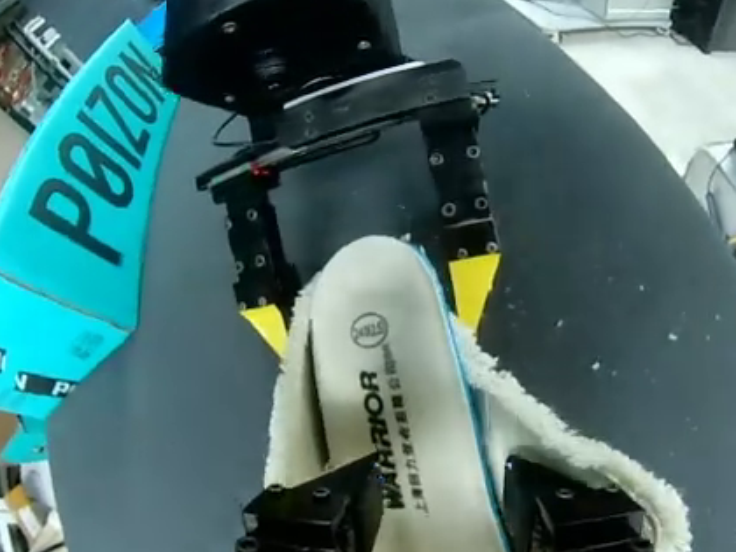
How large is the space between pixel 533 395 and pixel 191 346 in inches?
7.99

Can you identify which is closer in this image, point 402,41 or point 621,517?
point 621,517

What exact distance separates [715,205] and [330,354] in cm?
90.5

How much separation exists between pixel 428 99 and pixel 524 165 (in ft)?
0.320

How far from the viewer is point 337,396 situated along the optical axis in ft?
0.404

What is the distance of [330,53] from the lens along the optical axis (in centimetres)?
10.9

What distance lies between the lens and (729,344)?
0.115 metres

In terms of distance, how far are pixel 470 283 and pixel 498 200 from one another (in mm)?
73

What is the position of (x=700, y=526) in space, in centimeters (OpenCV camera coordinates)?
(14.7, 11.2, 8.7)

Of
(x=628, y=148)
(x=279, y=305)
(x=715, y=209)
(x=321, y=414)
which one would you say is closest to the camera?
(x=321, y=414)

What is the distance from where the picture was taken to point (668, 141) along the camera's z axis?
3.011 ft

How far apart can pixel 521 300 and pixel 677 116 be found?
1473 mm

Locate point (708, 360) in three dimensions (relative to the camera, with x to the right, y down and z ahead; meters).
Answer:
(0.161, 0.035, 0.118)

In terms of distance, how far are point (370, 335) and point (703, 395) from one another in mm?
157

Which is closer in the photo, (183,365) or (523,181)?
(523,181)

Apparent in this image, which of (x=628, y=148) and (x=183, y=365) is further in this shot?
(x=183, y=365)

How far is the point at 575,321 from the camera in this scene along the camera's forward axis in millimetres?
150

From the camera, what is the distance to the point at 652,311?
13.8 centimetres

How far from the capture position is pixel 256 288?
0.512 ft

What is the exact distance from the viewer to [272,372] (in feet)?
0.628

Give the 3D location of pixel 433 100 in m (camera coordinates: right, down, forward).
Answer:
(0.021, -0.064, 0.122)

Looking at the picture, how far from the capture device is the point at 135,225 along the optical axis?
293 mm

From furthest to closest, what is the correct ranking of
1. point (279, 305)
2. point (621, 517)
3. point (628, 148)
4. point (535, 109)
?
point (535, 109), point (628, 148), point (279, 305), point (621, 517)
